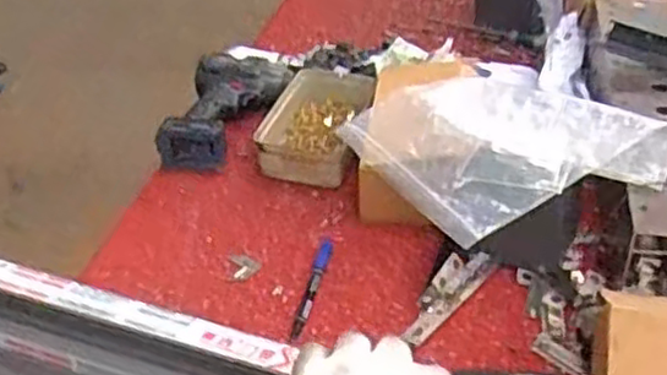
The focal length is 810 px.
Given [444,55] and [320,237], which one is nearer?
[320,237]

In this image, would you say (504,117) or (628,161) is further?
(504,117)

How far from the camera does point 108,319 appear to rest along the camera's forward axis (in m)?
0.632

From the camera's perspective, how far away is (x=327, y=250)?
0.752 metres

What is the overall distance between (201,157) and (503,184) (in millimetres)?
320

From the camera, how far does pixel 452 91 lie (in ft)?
2.656

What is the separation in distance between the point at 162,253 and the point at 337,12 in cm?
49.5

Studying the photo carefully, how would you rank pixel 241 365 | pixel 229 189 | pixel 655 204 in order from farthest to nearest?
pixel 229 189, pixel 655 204, pixel 241 365

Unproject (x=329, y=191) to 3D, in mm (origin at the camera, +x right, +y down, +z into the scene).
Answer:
(-4, 4, 832)

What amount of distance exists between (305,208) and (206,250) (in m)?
0.109

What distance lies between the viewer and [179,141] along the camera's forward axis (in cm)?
83.7

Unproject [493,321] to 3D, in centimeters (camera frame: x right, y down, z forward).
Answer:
(13.7, 11.4, 69.7)

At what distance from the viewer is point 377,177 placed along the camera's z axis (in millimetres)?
772

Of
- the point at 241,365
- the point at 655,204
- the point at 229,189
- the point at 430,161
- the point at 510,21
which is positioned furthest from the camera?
the point at 510,21

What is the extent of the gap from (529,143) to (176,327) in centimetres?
34.4

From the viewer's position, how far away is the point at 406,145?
2.469 ft

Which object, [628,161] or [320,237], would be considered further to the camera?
[320,237]

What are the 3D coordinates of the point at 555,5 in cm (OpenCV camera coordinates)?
(25.0, -20.6, 92.0)

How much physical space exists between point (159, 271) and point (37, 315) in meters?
0.152

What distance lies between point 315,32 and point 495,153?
0.445 m

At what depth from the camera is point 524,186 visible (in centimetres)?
68.5

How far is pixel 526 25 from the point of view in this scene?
3.361 feet

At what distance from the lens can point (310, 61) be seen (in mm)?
966
